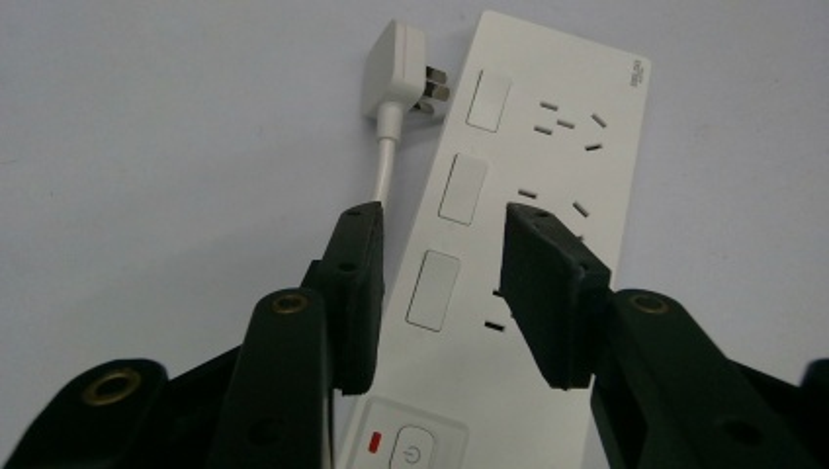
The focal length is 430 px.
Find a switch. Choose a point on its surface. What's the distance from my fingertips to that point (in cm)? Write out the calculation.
Where the fingertips would meet: at (452, 242), depth ≈ 11.2 cm
Switch: at (415, 442), depth ≈ 14.8 cm
Forward = object depth - fingertip depth = 14.8 - 11.2 = 3.6 cm
Right of the fingertips ≈ -1.0 cm
Down from the fingertips ≈ 7.1 cm
Distance = √(forward² + right² + down²) = √(3.6² + (-1.0)² + 7.1²) = 8.0 cm
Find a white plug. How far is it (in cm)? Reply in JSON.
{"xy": [401, 83], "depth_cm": 17.9}
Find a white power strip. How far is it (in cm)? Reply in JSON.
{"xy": [462, 409], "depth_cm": 15.5}
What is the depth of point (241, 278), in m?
0.19
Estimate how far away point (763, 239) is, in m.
0.20
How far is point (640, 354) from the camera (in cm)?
6.4
